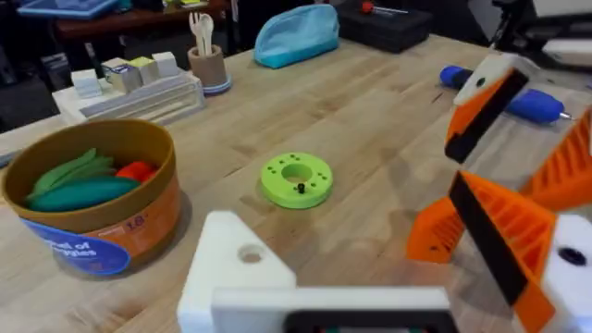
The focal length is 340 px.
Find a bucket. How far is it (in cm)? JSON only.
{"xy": [105, 237], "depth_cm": 27.6}
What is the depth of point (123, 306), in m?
0.298
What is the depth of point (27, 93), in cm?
245.4
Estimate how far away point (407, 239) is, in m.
0.363
